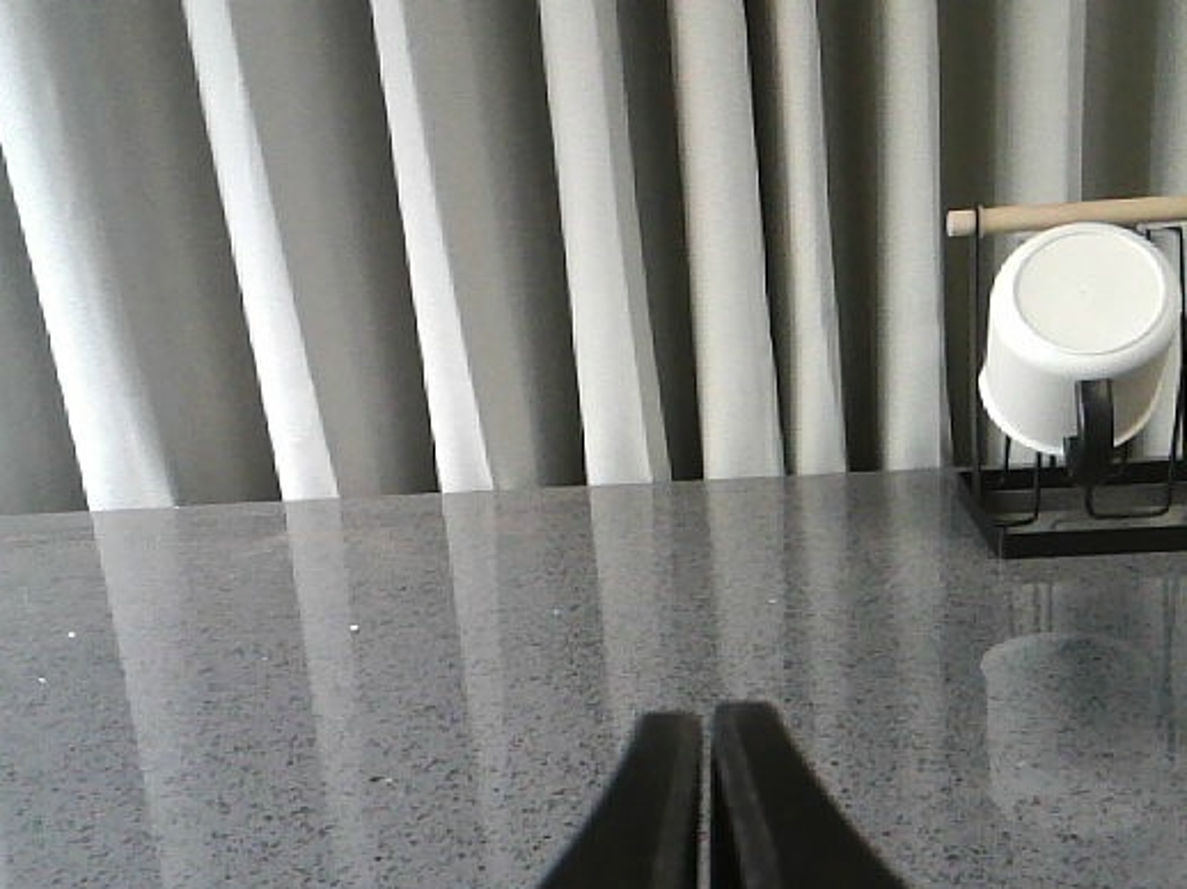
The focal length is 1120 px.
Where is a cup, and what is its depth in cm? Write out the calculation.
Location: (1082, 303)
Edges: (1047, 452), (1105, 226)
Size in the image = √((1105 − 1047)² + (452 − 226)²) = 233 px
Actual size ≈ 11.8 cm
Distance from the camera = focal length × actual size ÷ size in the image = 1120 × 11.8 ÷ 233 = 56.7 cm
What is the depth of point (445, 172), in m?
0.74
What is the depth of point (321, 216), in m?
0.78
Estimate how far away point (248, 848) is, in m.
0.38
